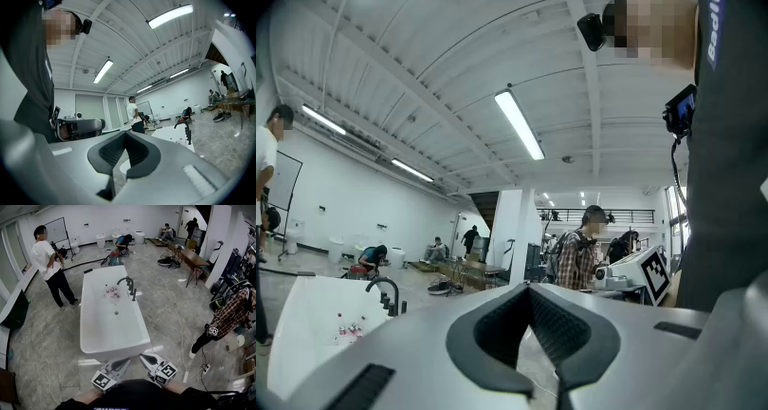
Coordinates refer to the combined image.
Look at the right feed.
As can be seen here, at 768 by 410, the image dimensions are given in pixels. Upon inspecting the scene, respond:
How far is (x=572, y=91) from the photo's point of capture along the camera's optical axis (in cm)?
140.5

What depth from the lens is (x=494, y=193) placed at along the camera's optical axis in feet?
15.022

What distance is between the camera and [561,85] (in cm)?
137.5

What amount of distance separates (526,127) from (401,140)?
2.978 metres

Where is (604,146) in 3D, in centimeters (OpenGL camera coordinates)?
(156.5, 105.4, -209.7)

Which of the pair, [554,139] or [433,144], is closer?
[554,139]

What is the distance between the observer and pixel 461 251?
5.682 metres

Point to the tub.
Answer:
[308,324]

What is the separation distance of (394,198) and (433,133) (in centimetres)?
289.6

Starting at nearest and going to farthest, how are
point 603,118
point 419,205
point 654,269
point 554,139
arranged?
point 654,269, point 603,118, point 554,139, point 419,205

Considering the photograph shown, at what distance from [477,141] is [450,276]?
3.686 meters

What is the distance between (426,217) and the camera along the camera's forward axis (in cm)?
498.3

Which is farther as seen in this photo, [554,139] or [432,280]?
[432,280]

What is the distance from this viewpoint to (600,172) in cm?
276.2

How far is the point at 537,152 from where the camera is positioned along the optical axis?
2.153 m

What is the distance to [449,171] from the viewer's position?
13.037ft

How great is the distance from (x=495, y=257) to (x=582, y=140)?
3.418 meters

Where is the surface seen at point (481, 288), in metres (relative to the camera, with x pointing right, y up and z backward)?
(-0.808, -2.067, -3.254)
